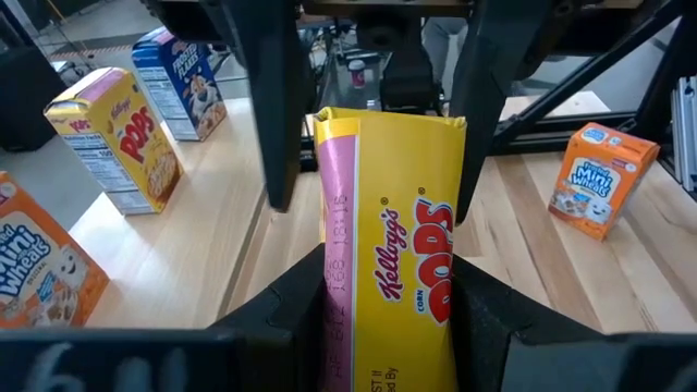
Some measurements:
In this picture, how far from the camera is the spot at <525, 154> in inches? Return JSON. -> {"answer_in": 22.7}
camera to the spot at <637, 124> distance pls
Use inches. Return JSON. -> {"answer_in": 20.9}
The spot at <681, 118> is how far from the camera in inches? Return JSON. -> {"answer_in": 18.9}
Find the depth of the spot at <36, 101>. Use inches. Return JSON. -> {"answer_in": 107.3}
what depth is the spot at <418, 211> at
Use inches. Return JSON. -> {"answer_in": 3.0}
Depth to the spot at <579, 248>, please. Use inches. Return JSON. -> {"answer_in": 17.0}
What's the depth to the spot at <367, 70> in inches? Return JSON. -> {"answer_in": 95.9}
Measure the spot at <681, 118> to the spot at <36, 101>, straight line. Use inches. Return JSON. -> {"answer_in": 147.0}
